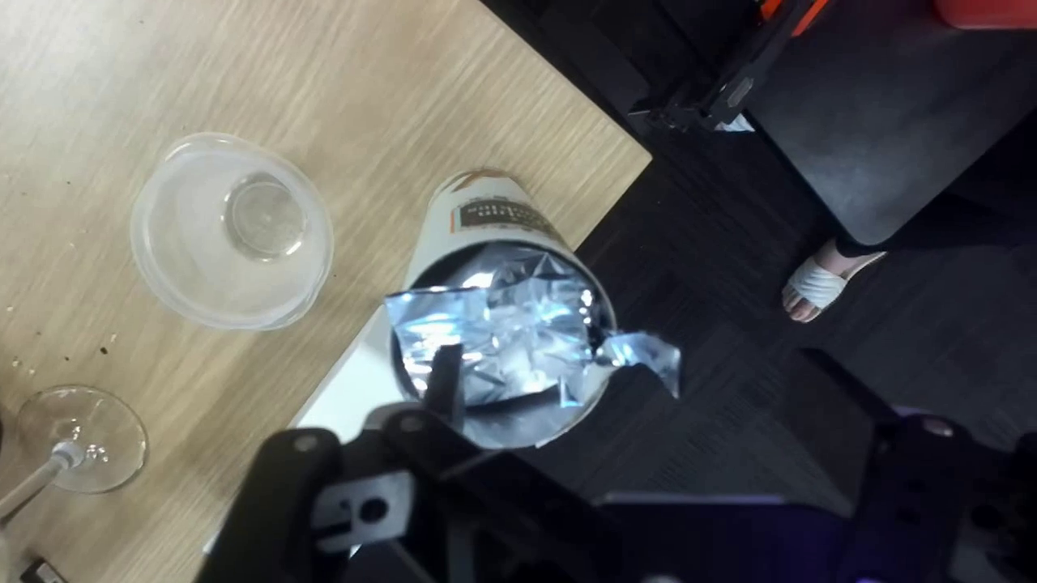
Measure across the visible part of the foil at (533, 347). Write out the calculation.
Physical size ≈ 6.3 cm
Opposite edges: (498, 243), (562, 431)
Size in the image = sqrt((562 - 498)^2 + (431 - 243)^2) = 199 px
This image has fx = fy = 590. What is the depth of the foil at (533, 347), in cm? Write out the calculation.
Depth = focal length * physical size / size in the image = 590 * 6.3 / 199 = 18.7 cm
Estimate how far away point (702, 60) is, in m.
0.390
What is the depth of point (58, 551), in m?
0.420
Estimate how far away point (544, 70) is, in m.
0.349
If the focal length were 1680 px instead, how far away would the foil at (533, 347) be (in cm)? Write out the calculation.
Depth = focal length * physical size / size in the image = 1680 * 6.3 / 199 = 53.2 cm
